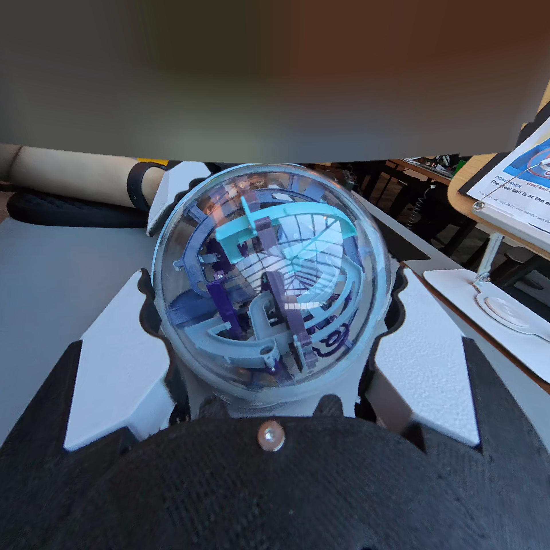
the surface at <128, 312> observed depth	0.089m
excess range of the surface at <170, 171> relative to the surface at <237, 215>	0.058m
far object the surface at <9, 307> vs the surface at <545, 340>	the surface at <545, 340>
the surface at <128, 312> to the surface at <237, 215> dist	0.068m
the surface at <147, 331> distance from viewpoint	0.082m
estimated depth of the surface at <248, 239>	0.119m
